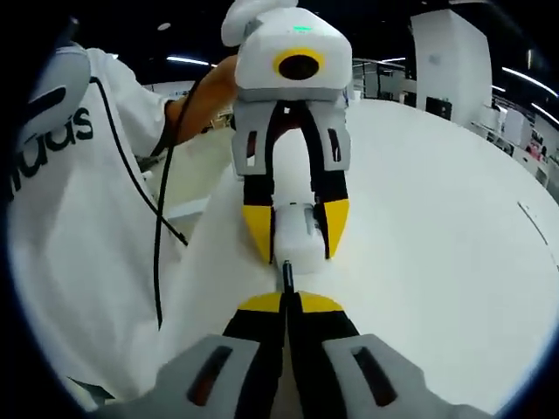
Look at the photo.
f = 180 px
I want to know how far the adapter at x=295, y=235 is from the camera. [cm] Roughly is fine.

I'd estimate 13cm.

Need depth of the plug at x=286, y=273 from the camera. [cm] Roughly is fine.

Close to 13cm.

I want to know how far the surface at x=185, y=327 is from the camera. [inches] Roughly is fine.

4in, roughly.

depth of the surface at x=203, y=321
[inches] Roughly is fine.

The depth is 4in.

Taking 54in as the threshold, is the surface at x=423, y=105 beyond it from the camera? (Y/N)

Y

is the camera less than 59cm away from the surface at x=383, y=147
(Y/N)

Y

